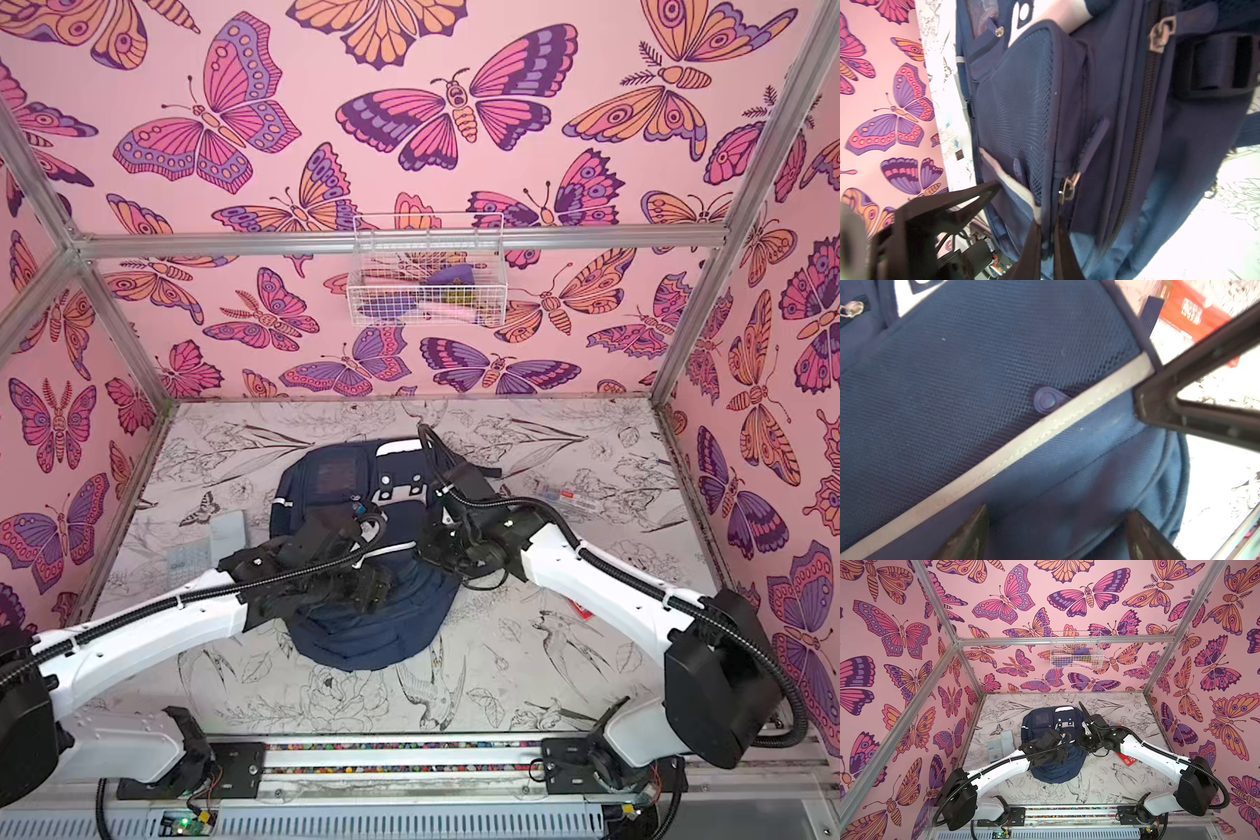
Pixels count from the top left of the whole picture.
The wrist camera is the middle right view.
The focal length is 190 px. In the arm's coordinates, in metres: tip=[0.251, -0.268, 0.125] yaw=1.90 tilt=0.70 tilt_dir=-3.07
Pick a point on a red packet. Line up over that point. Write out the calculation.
Red packet: at (1195, 312)
Going straight down, the gripper lands at: (1031, 485)
Gap right in the image ≈ 0.251 m
Gap up in the image ≈ 0.233 m
Image right, in the arm's axes = (cos(yaw), sin(yaw)) = (cos(1.90), sin(1.90)) = (-0.323, 0.946)
Image up, in the arm's axes = (-sin(yaw), cos(yaw)) = (-0.946, -0.323)
Move = gap right × image right + gap up × image up = 0.251 × (-0.323, 0.946) + 0.233 × (-0.946, -0.323) = (-0.301, 0.162) m
Target = tip + move = (0.251, -0.268) + (-0.301, 0.162) = (-0.050, -0.106) m
Distance to move = √((-0.301)² + 0.162²) = 0.342 m
Lined up before the move (within 0.02 m)? 0.342 ≥ 0.02, so no
